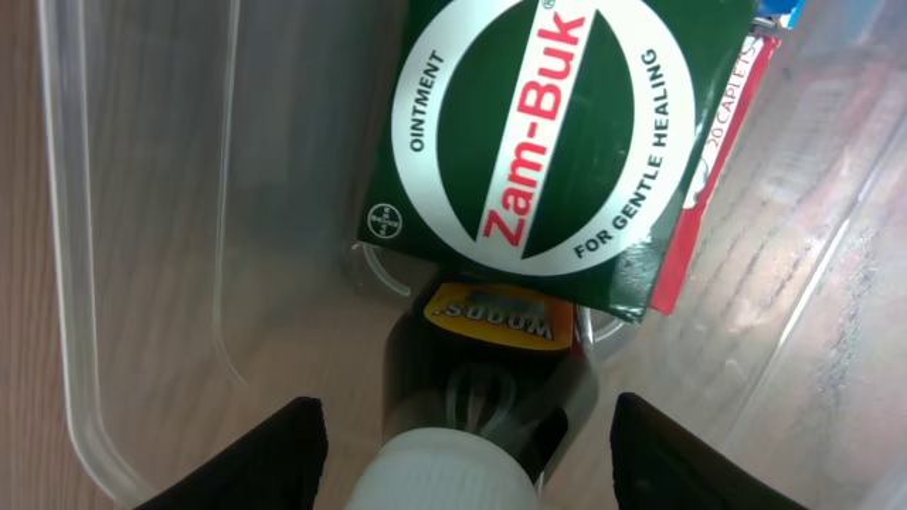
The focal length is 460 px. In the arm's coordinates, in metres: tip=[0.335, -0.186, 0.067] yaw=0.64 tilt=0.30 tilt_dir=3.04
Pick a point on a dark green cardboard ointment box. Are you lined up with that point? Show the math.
Dark green cardboard ointment box: at (559, 92)
Spot straight below the gripper: (502, 295)
Offset right in the image ≈ 0.017 m
Offset up in the image ≈ 0.065 m
Image right, in the arm's axes = (cos(yaw), sin(yaw)) = (cos(0.64), sin(0.64)) = (0.802, 0.597)
Image up, in the arm's axes = (-sin(yaw), cos(yaw)) = (-0.597, 0.802)
Move = offset right × image right + offset up × image up = 0.017 × (0.802, 0.597) + 0.065 × (-0.597, 0.802) = (-0.025, 0.062) m
Goal = tip + move = (0.335, -0.186) + (-0.025, 0.062) = (0.310, -0.124) m
Distance to move = √((-0.025)² + 0.062²) = 0.067 m
Lined up (within 0.02 m)? 0.067 ≥ 0.02, so no
